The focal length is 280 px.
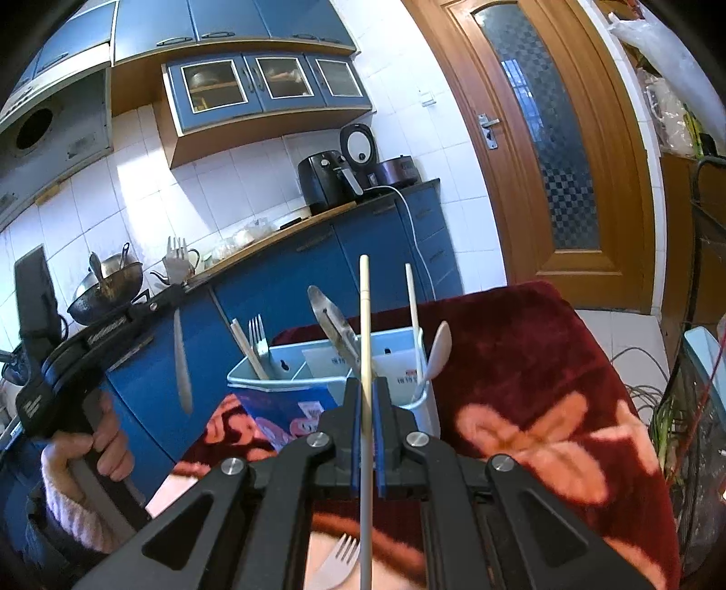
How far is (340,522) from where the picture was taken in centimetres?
19.1

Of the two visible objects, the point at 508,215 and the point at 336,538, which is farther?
the point at 508,215

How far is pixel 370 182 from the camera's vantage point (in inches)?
51.23

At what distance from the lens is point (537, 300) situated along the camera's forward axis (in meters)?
0.372

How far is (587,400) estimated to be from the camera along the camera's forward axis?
201mm

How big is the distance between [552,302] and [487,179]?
108.0cm

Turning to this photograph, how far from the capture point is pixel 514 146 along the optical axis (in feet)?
3.169

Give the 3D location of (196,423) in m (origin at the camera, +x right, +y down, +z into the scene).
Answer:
(-0.469, 0.304, 0.637)

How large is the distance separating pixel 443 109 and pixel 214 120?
3.506 feet

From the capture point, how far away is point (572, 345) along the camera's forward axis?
0.854 feet

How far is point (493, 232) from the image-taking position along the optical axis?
131.3 centimetres

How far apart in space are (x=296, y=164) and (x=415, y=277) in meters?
0.890

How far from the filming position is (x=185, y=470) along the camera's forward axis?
29.8 centimetres

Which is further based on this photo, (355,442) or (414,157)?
(414,157)

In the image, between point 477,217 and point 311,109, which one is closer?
point 311,109

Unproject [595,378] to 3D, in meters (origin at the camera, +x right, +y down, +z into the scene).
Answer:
(0.242, 0.066, 0.211)

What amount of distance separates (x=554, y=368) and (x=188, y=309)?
30.09 inches

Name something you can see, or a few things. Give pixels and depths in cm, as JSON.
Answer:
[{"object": "pale chopstick", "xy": [364, 318], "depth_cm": 14.1}, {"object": "light blue utensil box", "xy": [295, 390], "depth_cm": 20.2}, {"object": "white spoon", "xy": [440, 350], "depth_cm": 17.7}, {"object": "fork", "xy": [257, 336], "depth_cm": 29.8}]
